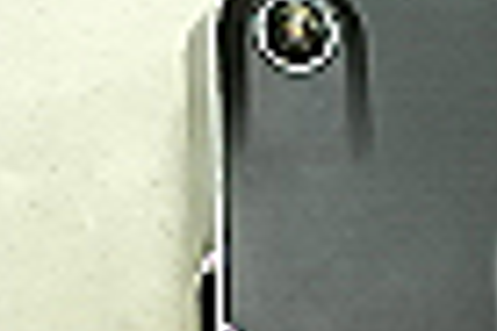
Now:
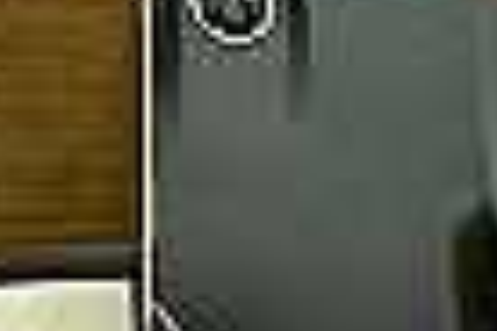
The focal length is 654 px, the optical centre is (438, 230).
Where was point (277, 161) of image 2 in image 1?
[339, 186]
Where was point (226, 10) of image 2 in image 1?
[289, 39]
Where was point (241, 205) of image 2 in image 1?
[305, 229]
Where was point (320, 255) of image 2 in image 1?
[381, 277]
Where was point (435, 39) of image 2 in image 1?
[489, 64]
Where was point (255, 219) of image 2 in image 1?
[319, 242]
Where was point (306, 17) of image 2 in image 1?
[363, 43]
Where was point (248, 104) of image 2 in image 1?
[311, 130]
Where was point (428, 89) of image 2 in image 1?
[483, 113]
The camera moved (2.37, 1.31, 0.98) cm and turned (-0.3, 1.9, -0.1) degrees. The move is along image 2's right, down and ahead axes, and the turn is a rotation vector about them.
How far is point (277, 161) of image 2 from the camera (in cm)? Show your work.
Match in image 1: (339, 186)
Lens distortion: small
Without the rotation = (339, 186) rotated by (0.3, -1.9, 0.1) degrees = (317, 182)
Disparity in x = 317 - 277 = 40 px
Pixels from centre = 317 - 438 = -121 px
Depth = (focal length * move right - pixels from centre * move ahead) / disparity = (654 * 2.37 - (-121) * 0.98) / 40 = (1549.98 - (-118.58)) / 40 = 1668.56 / 40 = 41.7 cm
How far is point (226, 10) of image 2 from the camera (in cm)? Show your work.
Match in image 1: (289, 39)
Lens distortion: small
Without the rotation = (289, 39) rotated by (0.3, -1.9, 0.1) degrees = (266, 33)
Disparity in x = 266 - 226 = 40 px
Pixels from centre = 266 - 438 = -172 px
Depth = (focal length * move right - pixels from centre * move ahead) / disparity = (654 * 2.37 - (-172) * 0.98) / 40 = (1549.98 - (-168.56)) / 40 = 1718.54 / 40 = 43.0 cm
